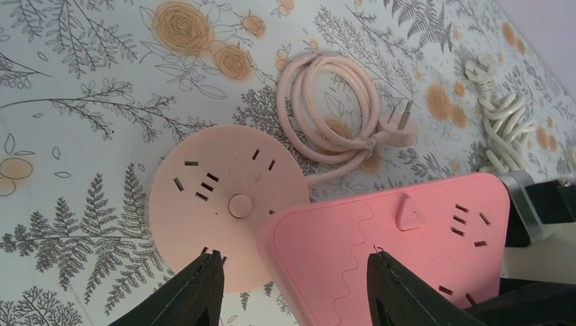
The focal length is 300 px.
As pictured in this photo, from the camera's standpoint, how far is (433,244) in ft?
0.454

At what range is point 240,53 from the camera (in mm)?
225

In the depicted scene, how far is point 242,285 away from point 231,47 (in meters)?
0.168

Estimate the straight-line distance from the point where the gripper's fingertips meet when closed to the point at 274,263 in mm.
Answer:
27

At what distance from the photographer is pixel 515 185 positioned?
16.8cm

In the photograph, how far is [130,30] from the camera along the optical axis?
7.39 inches

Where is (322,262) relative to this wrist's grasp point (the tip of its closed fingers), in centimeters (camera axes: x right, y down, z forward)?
(1.2, 0.8, 2.8)

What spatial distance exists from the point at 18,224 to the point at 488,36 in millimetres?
575

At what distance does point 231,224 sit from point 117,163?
7.7 centimetres

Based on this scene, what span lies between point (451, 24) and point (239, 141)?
37.0 cm

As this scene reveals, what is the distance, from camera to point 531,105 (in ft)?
1.585

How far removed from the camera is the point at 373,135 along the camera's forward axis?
0.275 meters

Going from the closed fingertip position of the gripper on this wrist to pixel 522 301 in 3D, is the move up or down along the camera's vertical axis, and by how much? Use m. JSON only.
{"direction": "down", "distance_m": 0.027}

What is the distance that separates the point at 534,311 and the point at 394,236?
0.214ft

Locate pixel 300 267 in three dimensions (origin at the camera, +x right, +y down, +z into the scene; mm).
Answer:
(5, 43, 121)

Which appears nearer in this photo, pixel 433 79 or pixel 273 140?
pixel 273 140

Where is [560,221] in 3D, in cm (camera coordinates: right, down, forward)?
(14.7, 3.2, 15.8)

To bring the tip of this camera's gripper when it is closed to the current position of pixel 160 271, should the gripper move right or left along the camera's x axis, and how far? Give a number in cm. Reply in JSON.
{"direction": "left", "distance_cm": 7.9}

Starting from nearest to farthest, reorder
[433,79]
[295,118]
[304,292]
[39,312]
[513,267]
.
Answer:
[304,292] → [39,312] → [513,267] → [295,118] → [433,79]

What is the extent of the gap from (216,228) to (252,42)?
5.83 inches

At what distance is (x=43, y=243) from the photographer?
0.495ft

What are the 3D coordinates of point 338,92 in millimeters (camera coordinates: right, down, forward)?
(45, -64, 270)

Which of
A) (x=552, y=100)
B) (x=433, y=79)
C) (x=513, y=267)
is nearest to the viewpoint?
(x=513, y=267)

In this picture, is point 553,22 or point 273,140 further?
point 553,22

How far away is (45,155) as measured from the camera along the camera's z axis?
156mm

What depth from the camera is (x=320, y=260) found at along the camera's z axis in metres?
0.124

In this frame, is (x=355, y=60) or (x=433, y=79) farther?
(x=433, y=79)
